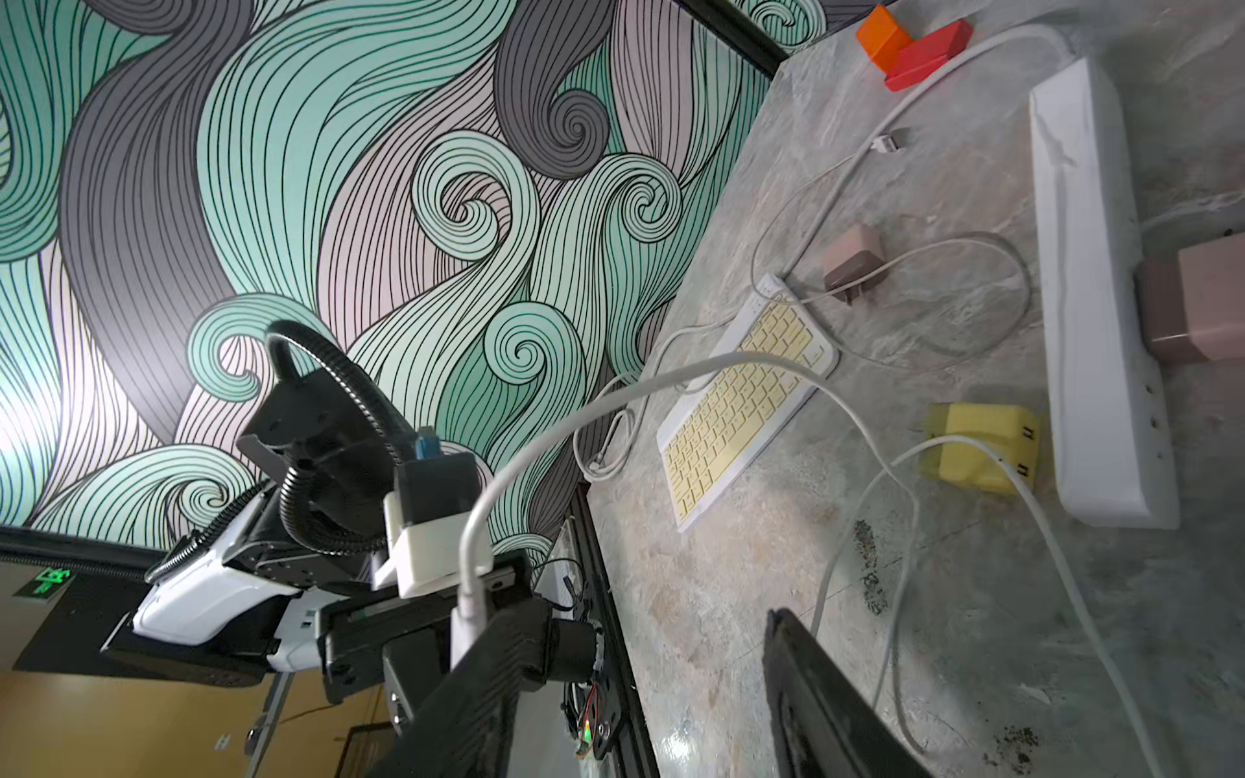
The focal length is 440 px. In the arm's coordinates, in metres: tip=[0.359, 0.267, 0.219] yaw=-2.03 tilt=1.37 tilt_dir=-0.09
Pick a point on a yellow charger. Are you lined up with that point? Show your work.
Yellow charger: pixel (1000, 425)
Spot straight below the gripper: (1107, 701)
Offset right in the image ≈ 0.024 m (measured in the arm's xy plane; from this camera angle, the point appears left of the landing spot)
Offset up in the image ≈ 0.105 m
Image right, in the arm's axes = (cos(yaw), sin(yaw)) = (cos(-2.03), sin(-2.03)) = (-0.443, -0.896)
Image up, in the arm's axes = (-sin(yaw), cos(yaw)) = (0.896, -0.443)
Move = offset right * image right + offset up * image up = 0.024 * (-0.443, -0.896) + 0.105 * (0.896, -0.443) = (0.083, -0.068) m
Goal = tip + move = (0.359, 0.267) + (0.083, -0.068) = (0.442, 0.199) m
Length of the move = sqrt(0.083^2 + (-0.068)^2) = 0.107 m
Lined up (within 0.02 m)? 0.107 >= 0.02, so no
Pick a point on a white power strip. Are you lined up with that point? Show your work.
White power strip: pixel (1109, 409)
Spot straight below the gripper: (1107, 701)
Offset right in the image ≈ 0.063 m
Offset up in the image ≈ 0.084 m
Image right, in the arm's axes = (cos(yaw), sin(yaw)) = (cos(-2.03), sin(-2.03)) = (-0.443, -0.896)
Image up, in the arm's axes = (-sin(yaw), cos(yaw)) = (0.896, -0.443)
Move = offset right * image right + offset up * image up = 0.063 * (-0.443, -0.896) + 0.084 * (0.896, -0.443) = (0.047, -0.094) m
Goal = tip + move = (0.359, 0.267) + (0.047, -0.094) = (0.406, 0.173) m
Length of the move = sqrt(0.047^2 + (-0.094)^2) = 0.105 m
Lined up (within 0.02 m)? 0.105 >= 0.02, so no
